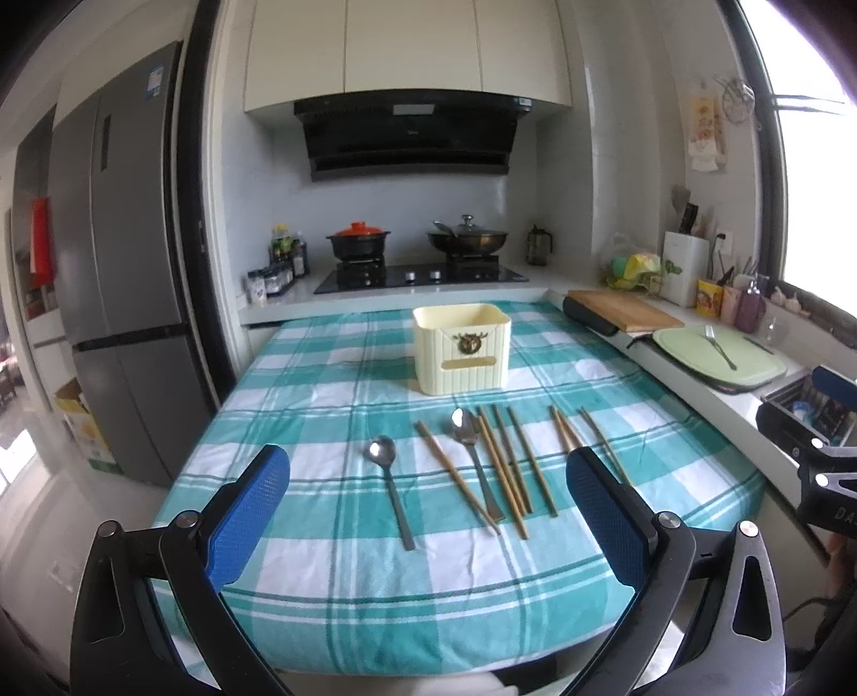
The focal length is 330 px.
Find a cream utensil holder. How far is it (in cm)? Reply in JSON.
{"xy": [459, 341], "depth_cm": 53.9}
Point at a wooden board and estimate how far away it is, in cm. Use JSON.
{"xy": [620, 308], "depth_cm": 76.4}
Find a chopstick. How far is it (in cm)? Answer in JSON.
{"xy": [438, 453], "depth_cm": 43.9}
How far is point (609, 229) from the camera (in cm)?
105.7
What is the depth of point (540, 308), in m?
1.02
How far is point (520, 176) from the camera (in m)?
1.40
